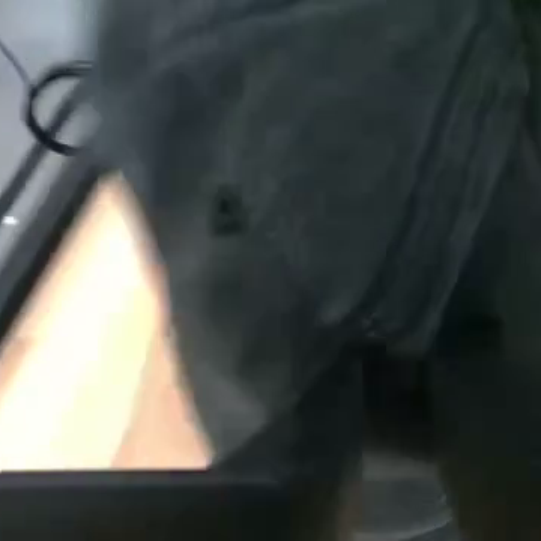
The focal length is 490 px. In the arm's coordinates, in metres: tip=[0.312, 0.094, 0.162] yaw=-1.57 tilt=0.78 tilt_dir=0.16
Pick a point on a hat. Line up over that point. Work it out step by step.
Hat: pixel (459, 226)
Where the gripper would land: (387, 359)
Error right in the picture ≈ 0.016 m
Error up in the picture ≈ 0.021 m
Picture right, in the arm's axes = (cos(yaw), sin(yaw)) = (cos(-1.57), sin(-1.57)) = (0.001, -1.000)
Picture up, in the arm's axes = (-sin(yaw), cos(yaw)) = (1.000, 0.001)
Move = error right × picture right + error up × picture up = 0.016 × (0.001, -1.000) + 0.021 × (1.000, 0.001) = (0.021, -0.016) m
New position = tip + move = (0.312, 0.094) + (0.021, -0.016) = (0.333, 0.078) m
Distance to move = √(0.021² + (-0.016)²) = 0.026 m
Lined up to begin with (within 0.02 m)? 0.026 ≥ 0.02, so no
